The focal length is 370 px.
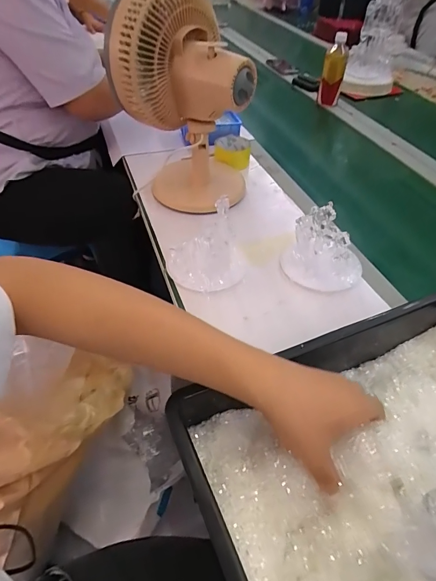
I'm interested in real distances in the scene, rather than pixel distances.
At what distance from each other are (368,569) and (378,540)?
24mm

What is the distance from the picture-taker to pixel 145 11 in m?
0.563

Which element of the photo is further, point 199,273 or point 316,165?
point 316,165

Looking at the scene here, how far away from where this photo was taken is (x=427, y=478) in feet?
1.122

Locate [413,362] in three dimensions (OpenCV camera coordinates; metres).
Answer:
(0.250, 0.092, 0.477)

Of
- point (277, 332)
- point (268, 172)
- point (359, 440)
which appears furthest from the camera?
point (268, 172)

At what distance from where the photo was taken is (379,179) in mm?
1176

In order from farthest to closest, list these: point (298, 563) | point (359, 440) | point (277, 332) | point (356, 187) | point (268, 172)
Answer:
point (356, 187)
point (268, 172)
point (277, 332)
point (359, 440)
point (298, 563)

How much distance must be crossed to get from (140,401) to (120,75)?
0.668 metres

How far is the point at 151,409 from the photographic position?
830mm

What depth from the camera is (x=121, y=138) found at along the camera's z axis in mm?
1042

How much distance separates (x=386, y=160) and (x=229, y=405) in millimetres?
1047

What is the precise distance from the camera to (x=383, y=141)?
1.014 m

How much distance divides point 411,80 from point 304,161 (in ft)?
1.823

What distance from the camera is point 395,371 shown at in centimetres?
46.0

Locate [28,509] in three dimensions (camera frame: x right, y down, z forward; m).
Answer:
(-0.333, 0.386, 0.659)

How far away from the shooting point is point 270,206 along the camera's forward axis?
0.740 metres

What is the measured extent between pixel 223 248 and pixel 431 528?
401 millimetres

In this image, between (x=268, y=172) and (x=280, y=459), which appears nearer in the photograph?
(x=280, y=459)

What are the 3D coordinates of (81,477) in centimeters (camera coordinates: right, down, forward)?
(-31.1, 42.6, 85.2)

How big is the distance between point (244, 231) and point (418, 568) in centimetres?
51.0

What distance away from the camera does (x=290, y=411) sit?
32.5cm

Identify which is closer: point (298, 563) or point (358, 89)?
point (298, 563)
